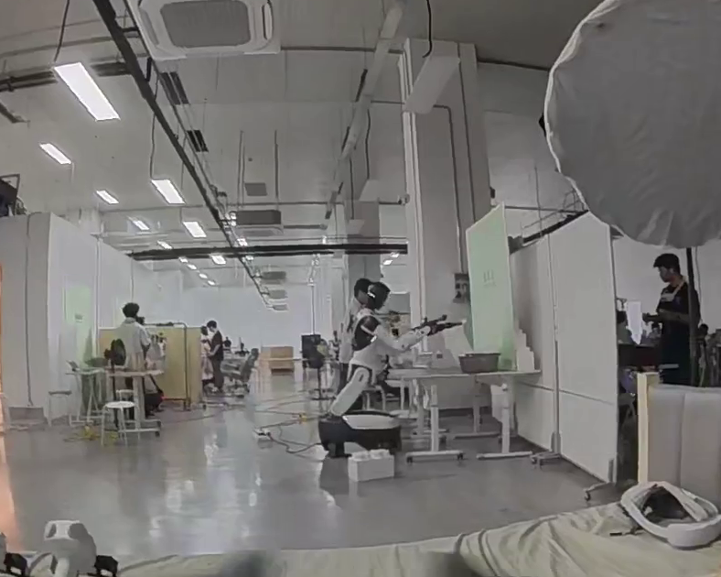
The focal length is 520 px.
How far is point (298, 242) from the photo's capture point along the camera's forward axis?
8.191m

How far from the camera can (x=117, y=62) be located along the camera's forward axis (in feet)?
14.968

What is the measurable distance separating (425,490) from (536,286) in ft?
6.474

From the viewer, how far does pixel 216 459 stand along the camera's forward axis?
4482 mm

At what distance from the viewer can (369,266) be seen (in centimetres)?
792.2

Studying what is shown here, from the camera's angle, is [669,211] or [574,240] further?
[574,240]

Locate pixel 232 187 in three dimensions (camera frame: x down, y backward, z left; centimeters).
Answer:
(-173.2, -854.3, 214.3)

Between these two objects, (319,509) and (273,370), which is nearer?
(319,509)

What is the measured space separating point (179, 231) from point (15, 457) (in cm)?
461.5

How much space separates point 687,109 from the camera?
1215 mm

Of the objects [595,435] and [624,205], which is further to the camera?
[595,435]

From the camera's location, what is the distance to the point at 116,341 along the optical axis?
604.6 cm

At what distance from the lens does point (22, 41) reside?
5.420m

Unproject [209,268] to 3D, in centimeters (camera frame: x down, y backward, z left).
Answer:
(-33.1, -793.1, 236.6)

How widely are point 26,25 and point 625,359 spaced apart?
7584mm

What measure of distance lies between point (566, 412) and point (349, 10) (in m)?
5.414

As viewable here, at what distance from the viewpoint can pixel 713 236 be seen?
54.73 inches

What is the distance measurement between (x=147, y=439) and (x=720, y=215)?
5612 millimetres

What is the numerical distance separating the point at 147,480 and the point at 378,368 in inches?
88.00

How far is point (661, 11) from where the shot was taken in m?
1.091

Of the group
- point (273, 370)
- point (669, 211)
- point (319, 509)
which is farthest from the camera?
point (273, 370)

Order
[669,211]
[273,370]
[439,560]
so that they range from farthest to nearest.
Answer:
[273,370]
[669,211]
[439,560]

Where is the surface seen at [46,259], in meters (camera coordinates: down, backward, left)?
(-0.479, -6.367, 4.336)
